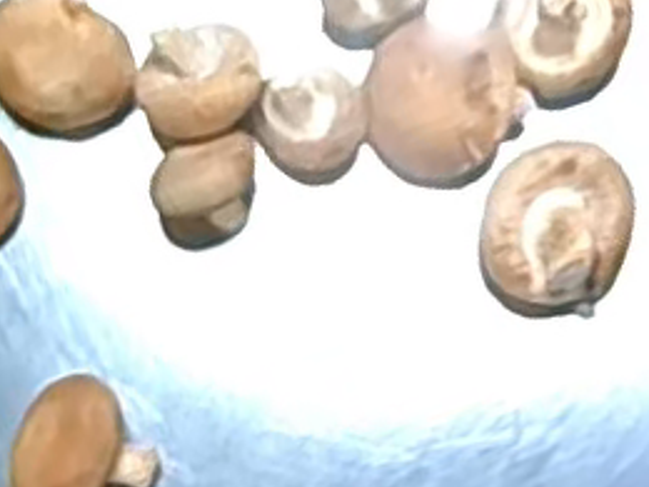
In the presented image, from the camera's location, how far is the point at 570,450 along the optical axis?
0.507m

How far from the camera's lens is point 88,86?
50.9 centimetres

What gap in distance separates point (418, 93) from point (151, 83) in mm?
94

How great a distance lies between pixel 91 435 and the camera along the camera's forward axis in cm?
47.4

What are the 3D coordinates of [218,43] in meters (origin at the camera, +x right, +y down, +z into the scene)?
(-0.037, -0.070, 0.508)

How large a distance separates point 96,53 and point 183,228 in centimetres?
7.0

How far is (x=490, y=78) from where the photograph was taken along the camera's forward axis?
502mm

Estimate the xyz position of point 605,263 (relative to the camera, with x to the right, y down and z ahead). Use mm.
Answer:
(95, 7, 491)

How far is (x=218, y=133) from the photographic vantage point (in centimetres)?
49.7

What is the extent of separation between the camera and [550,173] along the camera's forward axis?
49.7 centimetres

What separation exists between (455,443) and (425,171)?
9.7 centimetres

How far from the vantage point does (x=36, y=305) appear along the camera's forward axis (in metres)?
0.521

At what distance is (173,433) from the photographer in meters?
0.514

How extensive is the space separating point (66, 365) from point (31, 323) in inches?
0.78

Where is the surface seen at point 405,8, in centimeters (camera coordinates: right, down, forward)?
(2.9, -8.5, 52.6)

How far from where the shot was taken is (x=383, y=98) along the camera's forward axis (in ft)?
1.672
